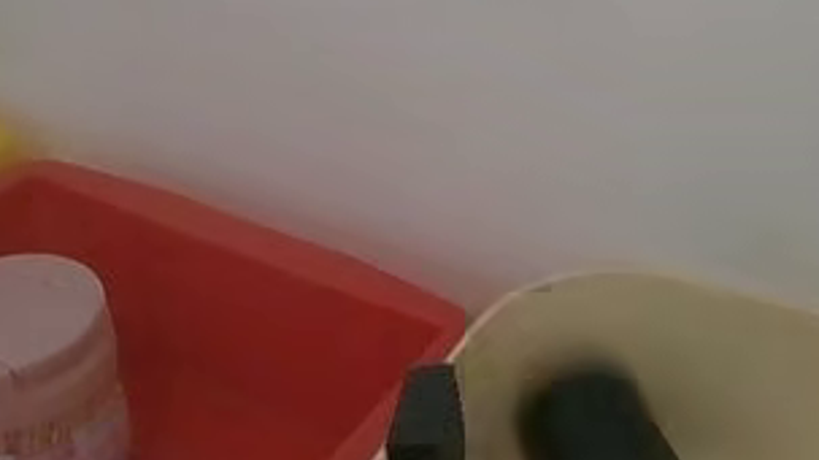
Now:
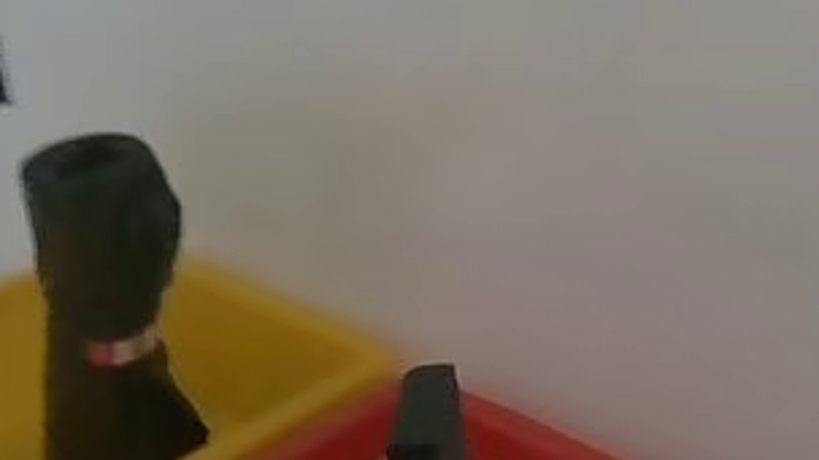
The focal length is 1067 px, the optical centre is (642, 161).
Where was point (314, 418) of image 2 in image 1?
out of view
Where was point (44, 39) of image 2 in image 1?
out of view
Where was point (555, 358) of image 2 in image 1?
[211, 121]
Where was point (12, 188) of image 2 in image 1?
out of view
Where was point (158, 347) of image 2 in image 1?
out of view
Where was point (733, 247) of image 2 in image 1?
out of view
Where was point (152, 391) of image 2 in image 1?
out of view
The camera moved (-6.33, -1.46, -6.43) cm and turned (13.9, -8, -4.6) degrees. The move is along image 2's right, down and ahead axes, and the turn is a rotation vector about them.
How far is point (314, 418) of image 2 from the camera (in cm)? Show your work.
In image 1: out of view, so can't triangulate
Estimated depth ≈ 40.5 cm
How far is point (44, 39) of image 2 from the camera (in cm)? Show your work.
In image 1: out of view, so can't triangulate
Estimated depth ≈ 54.3 cm
